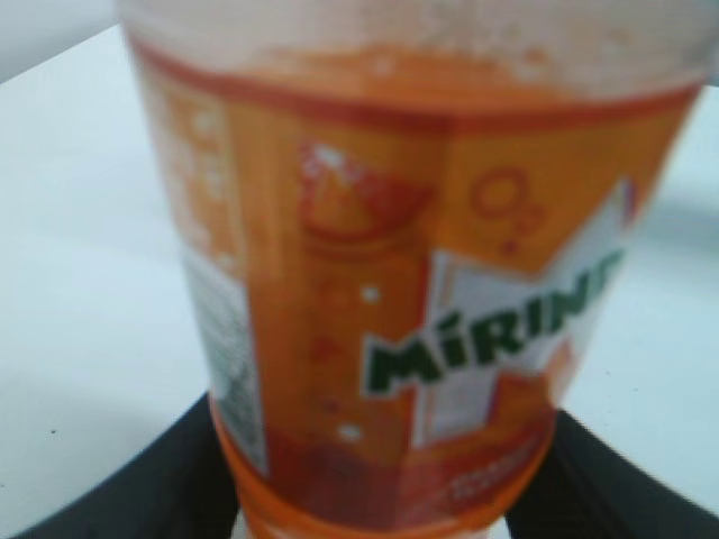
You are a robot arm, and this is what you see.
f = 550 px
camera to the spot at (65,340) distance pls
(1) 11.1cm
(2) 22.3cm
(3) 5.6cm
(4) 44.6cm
(2) 22.3cm
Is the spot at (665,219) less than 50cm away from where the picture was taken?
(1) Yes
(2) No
(1) Yes
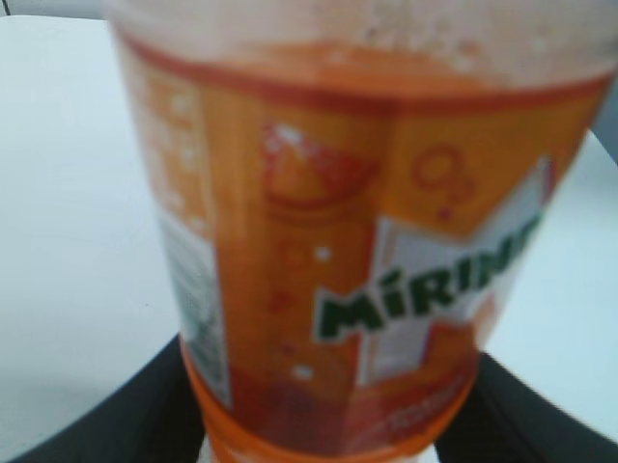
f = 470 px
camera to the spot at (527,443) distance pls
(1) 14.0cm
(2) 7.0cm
(2) 7.0cm
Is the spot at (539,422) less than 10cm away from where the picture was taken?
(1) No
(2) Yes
(2) Yes
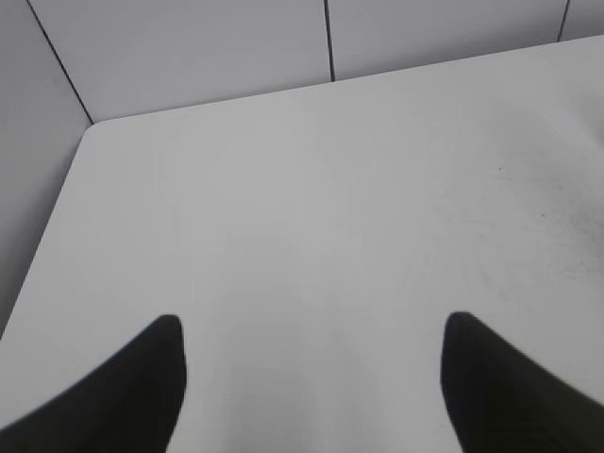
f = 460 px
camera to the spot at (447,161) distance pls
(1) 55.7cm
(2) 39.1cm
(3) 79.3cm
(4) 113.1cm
(1) 55.7cm
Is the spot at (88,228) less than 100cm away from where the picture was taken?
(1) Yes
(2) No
(1) Yes
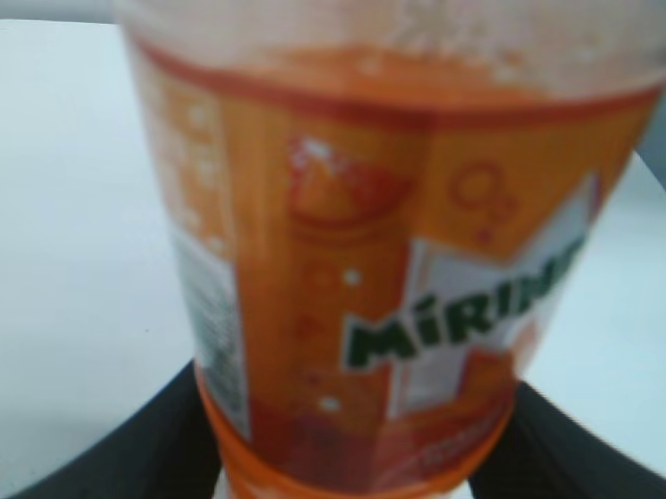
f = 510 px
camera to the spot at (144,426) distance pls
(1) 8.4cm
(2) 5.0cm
(1) 8.4cm
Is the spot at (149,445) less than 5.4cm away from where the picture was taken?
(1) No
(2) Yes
(1) No
